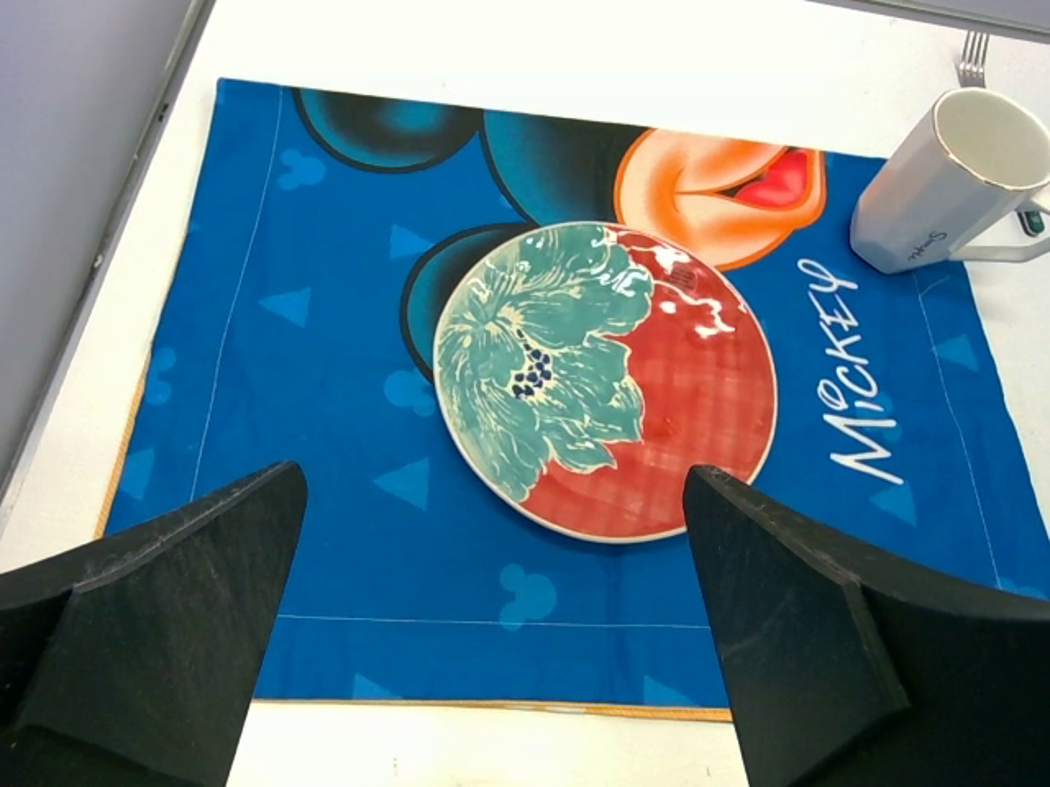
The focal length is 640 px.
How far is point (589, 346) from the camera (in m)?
0.418
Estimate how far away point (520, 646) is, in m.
0.350
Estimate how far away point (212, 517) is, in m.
0.106
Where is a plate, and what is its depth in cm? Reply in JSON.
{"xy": [602, 364], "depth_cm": 41.5}
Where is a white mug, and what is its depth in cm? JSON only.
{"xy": [939, 212], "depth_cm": 41.1}
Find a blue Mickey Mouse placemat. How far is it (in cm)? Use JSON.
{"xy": [345, 209], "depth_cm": 44.7}
